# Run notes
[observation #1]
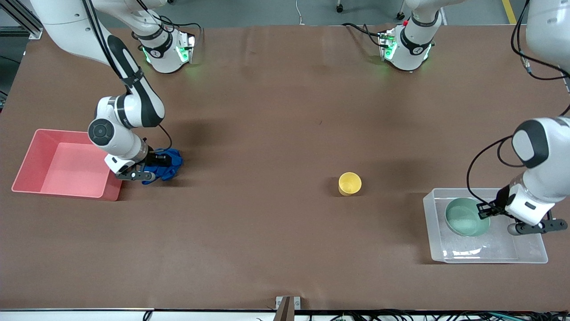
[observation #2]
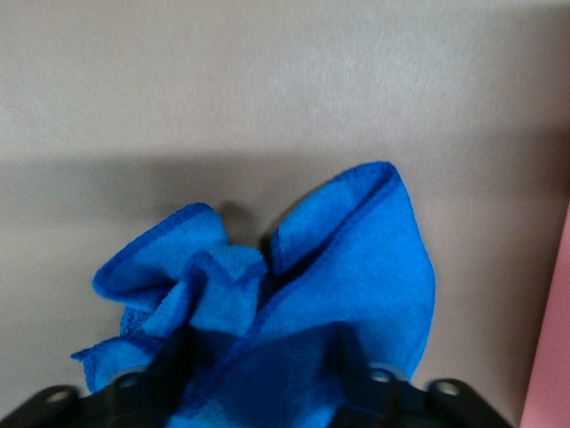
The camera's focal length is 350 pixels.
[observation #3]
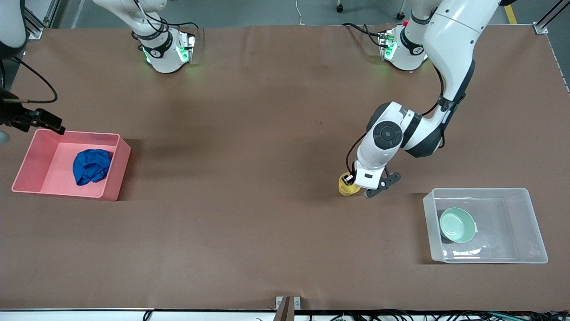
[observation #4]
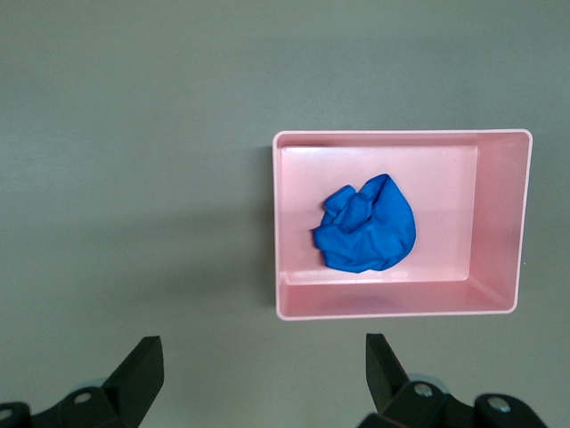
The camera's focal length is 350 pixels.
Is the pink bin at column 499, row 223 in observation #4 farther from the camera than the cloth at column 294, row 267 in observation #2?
yes
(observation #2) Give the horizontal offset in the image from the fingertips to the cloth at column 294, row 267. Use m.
0.014 right
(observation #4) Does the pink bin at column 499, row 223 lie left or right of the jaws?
right
